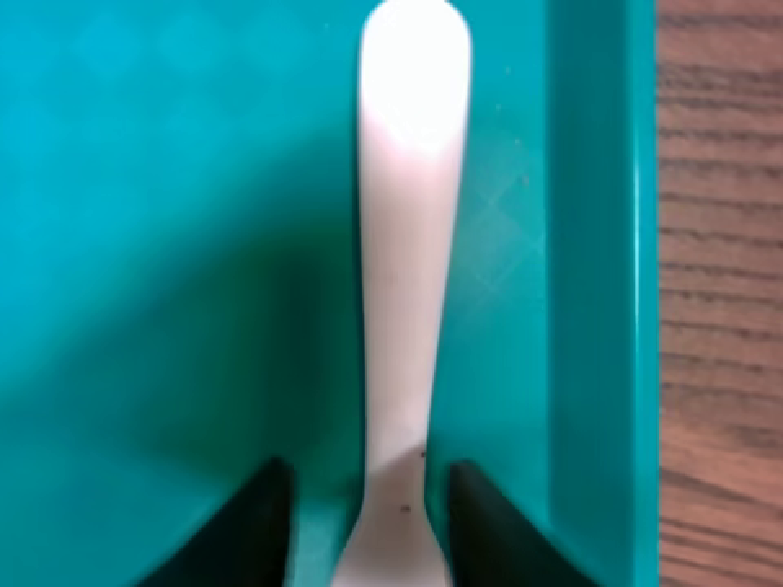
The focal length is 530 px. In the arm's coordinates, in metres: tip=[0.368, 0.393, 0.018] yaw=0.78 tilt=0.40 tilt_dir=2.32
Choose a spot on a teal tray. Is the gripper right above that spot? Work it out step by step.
Teal tray: pixel (105, 308)
Where the gripper would land: (365, 455)
Offset right in the picture ~ -0.057 m
Offset up in the picture ~ 0.030 m
Picture right, in the arm's axes = (cos(yaw), sin(yaw)) = (cos(0.78), sin(0.78)) = (0.711, 0.703)
Picture up, in the arm's axes = (-sin(yaw), cos(yaw)) = (-0.703, 0.711)
Move = offset right * picture right + offset up * picture up = -0.057 * (0.711, 0.703) + 0.030 * (-0.703, 0.711) = (-0.062, -0.019) m
Target = tip + move = (0.368, 0.393) + (-0.062, -0.019) = (0.306, 0.374) m
Distance to move = sqrt((-0.062)**2 + (-0.019)**2) = 0.065 m
Lined up (within 0.02 m)? 0.065 >= 0.02, so no
